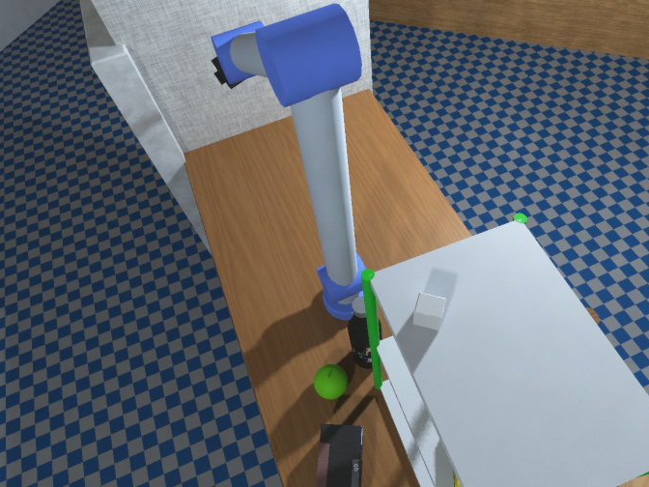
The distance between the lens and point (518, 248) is 0.522 m.
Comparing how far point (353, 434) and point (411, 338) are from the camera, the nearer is point (411, 338).
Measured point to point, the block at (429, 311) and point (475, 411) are 0.102 m apart.
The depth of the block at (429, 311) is 0.462 m.
